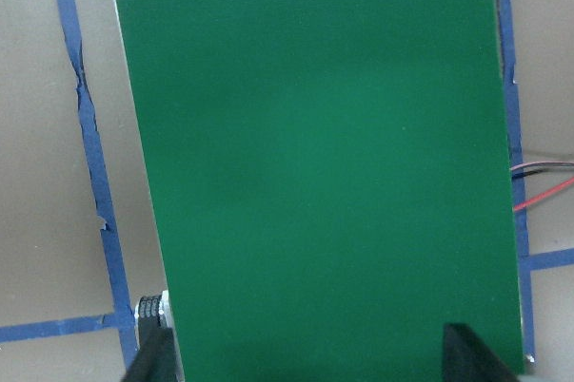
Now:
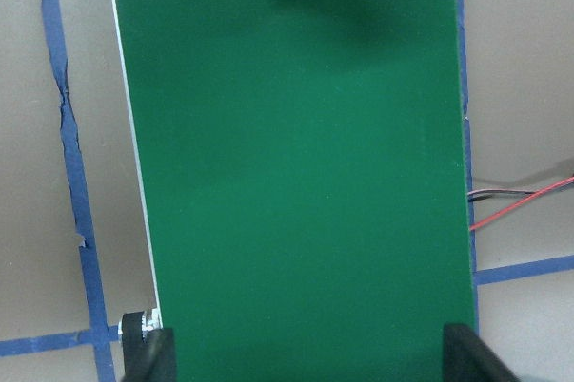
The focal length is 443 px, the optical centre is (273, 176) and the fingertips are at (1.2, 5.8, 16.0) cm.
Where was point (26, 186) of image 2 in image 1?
[47, 170]
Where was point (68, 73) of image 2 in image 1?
[83, 54]
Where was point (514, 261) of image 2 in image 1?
[573, 244]
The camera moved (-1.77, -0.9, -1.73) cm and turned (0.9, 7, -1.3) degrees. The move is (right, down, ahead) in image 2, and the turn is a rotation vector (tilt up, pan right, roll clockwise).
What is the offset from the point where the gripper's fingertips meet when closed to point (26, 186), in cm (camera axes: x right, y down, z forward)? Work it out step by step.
Same point in image 1: (47, 170)
Lens distortion: small
Corrected for the turn = (47, 170) rotated by (-0.9, -7, 1.3) degrees = (-26, 171)
Parallax in x = -26 - 26 = -52 px
Pixels from centre = -26 - 273 = -299 px
Depth = (focal length · move right - pixels from centre · move ahead) / parallax = (443 · (-1.77) - (-299) · (-1.73)) / (-52) = (-784.11 - 517.27) / (-52) = -1301.38 / (-52) = 25.0 cm
Right of the camera = (x - centre x) · depth / focal length = (26 - 273) · 25.0 / 443 = -13.9 cm
Down from the camera = (y - centre y) · depth / focal length = (186 - 176) · 25.0 / 443 = 0.6 cm
From the fingertips = (right, down, depth) - fingertips = (-13.9, 0.6, 25.0) - (1.2, 5.8, 16.0) = (-15.1, -5.2, 9.0) cm
Would the fingertips close on that exact spot? no
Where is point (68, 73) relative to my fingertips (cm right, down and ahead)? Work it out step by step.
Same point in image 1: (83, 54)
Lens distortion: small
Corrected for the turn = (83, 54) rotated by (-0.9, -7, 1.3) degrees = (19, 49)
Parallax in x = 19 - 68 = -49 px
Pixels from centre = 19 - 273 = -254 px
Depth = (focal length · move right - pixels from centre · move ahead) / parallax = (443 · (-1.77) - (-254) · (-1.73)) / (-49) = (-784.11 - 439.42) / (-49) = -1223.53 / (-49) = 25.0 cm
Right of the camera = (x - centre x) · depth / focal length = (68 - 273) · 25.0 / 443 = -11.6 cm
Down from the camera = (y - centre y) · depth / focal length = (73 - 176) · 25.0 / 443 = -5.8 cm
From the fingertips = (right, down, depth) - fingertips = (-11.6, -5.8, 25.0) - (1.2, 5.8, 16.0) = (-12.8, -11.6, 9.0) cm
Would the fingertips close on that exact spot? no
